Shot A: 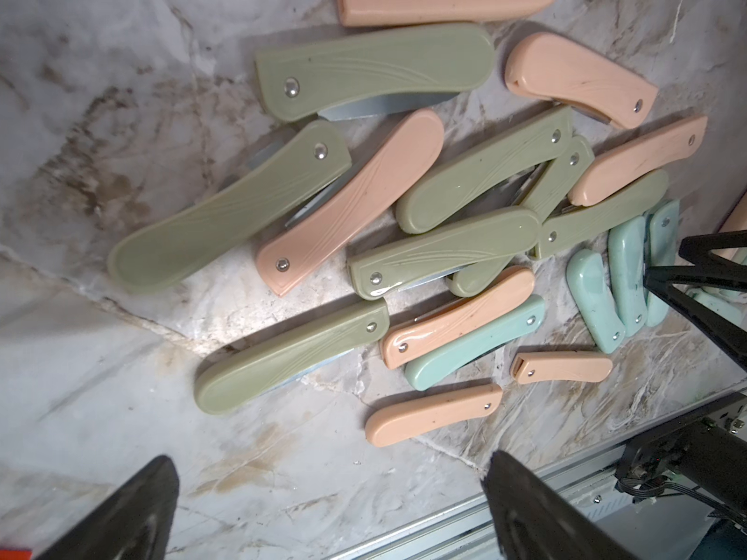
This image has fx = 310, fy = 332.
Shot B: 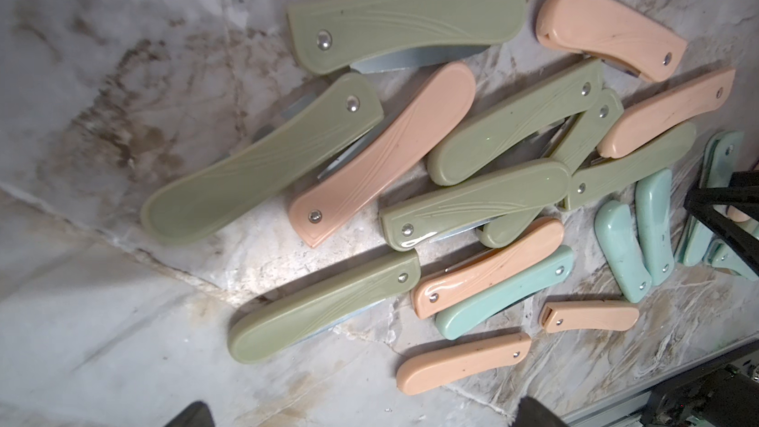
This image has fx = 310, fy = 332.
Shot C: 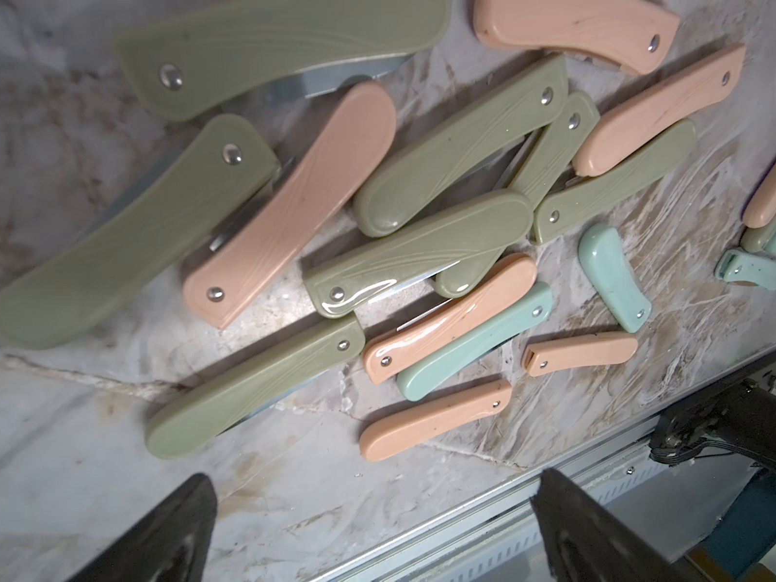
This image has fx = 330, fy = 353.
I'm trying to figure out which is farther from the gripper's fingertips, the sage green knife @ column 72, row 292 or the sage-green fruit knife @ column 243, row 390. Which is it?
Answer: sage green knife
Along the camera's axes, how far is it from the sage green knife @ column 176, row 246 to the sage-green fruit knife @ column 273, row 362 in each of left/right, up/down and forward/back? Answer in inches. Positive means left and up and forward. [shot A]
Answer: [-1.2, -1.8, 1.2]
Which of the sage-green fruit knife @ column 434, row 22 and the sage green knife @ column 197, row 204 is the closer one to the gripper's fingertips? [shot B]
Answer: sage green knife
